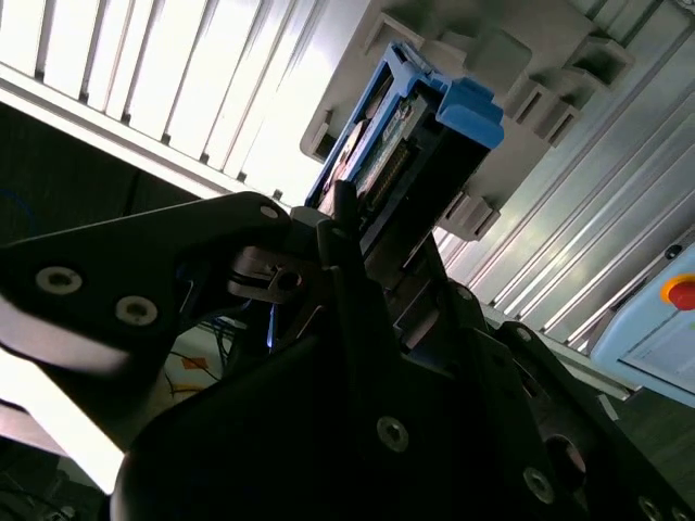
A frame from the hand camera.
i need the depth for pixel (216, 409)
(Unit: mm)
Answer:
65 millimeters.
camera to the slats at (164, 65) distance pls
(Unit: mm)
Answer:
381 millimeters.
In this image, which is closer: pixel (181, 197) or pixel (22, 301)?
Answer:
Pixel (22, 301).
I need to know: is pixel (608, 323) over 340 millimeters from the camera? True or false?
Answer:
True.
Is pixel (202, 266) nearer to the point the photo was taken from than pixel (46, 43)? True or false?
Answer:
True.
Report the depth value at pixel (610, 237). (Unit: mm)
Answer:
455 millimeters.
